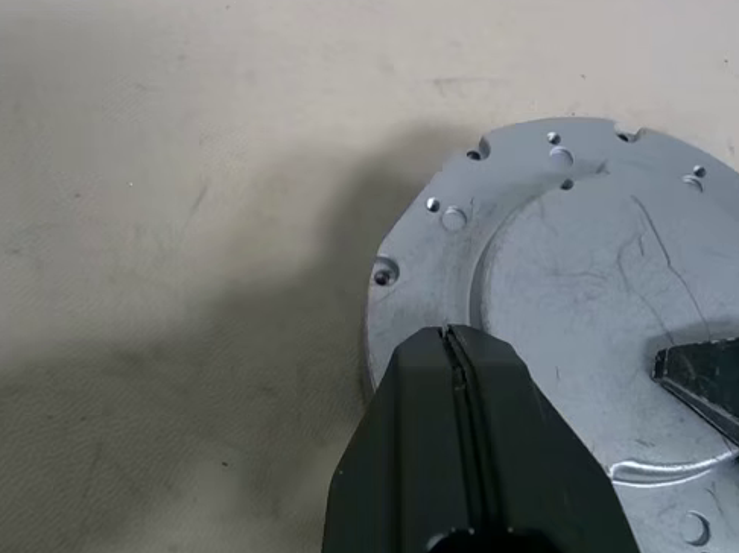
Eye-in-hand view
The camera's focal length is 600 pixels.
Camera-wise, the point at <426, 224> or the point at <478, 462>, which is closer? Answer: the point at <478, 462>
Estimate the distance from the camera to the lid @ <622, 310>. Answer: roughly 10.8 centimeters
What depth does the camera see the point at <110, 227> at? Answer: roughly 12.3 centimeters
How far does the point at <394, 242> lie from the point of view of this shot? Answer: roughly 11.5 centimeters
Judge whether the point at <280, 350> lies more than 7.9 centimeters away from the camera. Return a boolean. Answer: true
